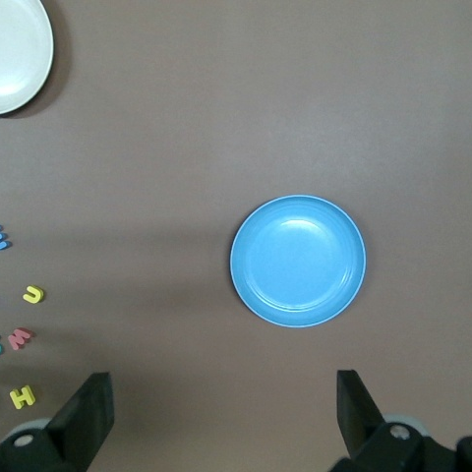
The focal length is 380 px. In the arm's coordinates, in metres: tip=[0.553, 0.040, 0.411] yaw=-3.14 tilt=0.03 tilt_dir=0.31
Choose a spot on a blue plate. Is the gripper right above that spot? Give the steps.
Blue plate: pixel (298, 262)
Spot straight below the gripper: (249, 243)
Error right in the image ≈ 0.073 m
Error up in the image ≈ -0.029 m
Image right, in the arm's axes = (cos(yaw), sin(yaw)) = (cos(-3.14), sin(-3.14)) = (-1.000, -0.002)
Image up, in the arm's axes = (-sin(yaw), cos(yaw)) = (0.002, -1.000)
Move = error right * image right + error up * image up = 0.073 * (-1.000, -0.002) + (-0.029) * (0.002, -1.000) = (-0.073, 0.029) m
New position = tip + move = (0.553, 0.040) + (-0.073, 0.029) = (0.480, 0.069) m
Distance to move = sqrt((-0.073)^2 + 0.029^2) = 0.079 m
Lined up (within 0.02 m)? 0.079 >= 0.02, so no
